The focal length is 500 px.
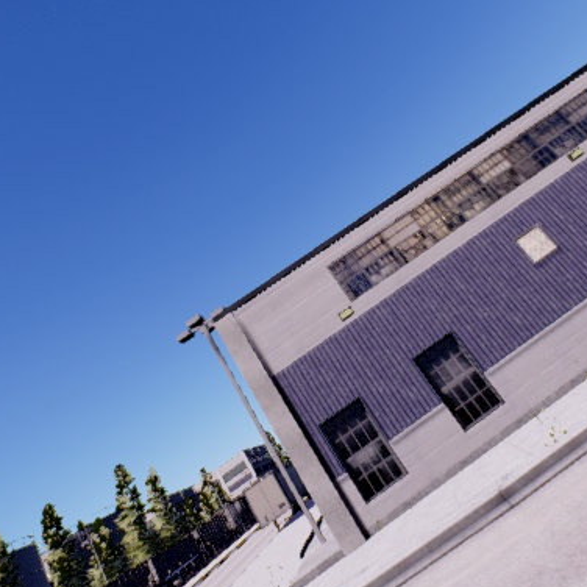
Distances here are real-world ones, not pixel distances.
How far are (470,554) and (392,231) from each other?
10.0 metres

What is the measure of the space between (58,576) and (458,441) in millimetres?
61160

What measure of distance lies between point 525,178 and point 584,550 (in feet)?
41.7

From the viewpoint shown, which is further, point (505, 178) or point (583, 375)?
point (505, 178)

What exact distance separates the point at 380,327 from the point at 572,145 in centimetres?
915

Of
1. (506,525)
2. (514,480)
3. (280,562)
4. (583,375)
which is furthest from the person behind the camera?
(280,562)

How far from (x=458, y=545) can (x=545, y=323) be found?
307 inches

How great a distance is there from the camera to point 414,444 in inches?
604

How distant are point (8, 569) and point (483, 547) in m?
61.3

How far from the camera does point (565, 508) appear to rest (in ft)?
27.6

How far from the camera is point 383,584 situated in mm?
10986

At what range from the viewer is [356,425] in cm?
1589

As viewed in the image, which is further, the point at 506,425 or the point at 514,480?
the point at 506,425

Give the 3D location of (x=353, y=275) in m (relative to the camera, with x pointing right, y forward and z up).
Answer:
(2.05, 16.83, 0.71)

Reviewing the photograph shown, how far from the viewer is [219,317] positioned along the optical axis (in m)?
17.1

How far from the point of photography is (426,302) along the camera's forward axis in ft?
52.8

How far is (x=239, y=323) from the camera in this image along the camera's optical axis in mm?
17047

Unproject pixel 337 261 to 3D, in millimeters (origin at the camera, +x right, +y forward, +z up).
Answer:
(1547, 17040, 1195)

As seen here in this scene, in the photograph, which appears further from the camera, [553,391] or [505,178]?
[505,178]

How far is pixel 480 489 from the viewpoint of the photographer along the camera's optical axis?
38.5 feet

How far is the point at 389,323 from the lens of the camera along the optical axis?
53.0ft

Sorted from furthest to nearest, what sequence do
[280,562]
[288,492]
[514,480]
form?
[288,492]
[280,562]
[514,480]

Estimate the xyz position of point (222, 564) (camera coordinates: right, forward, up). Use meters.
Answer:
(-6.80, 53.49, -25.84)
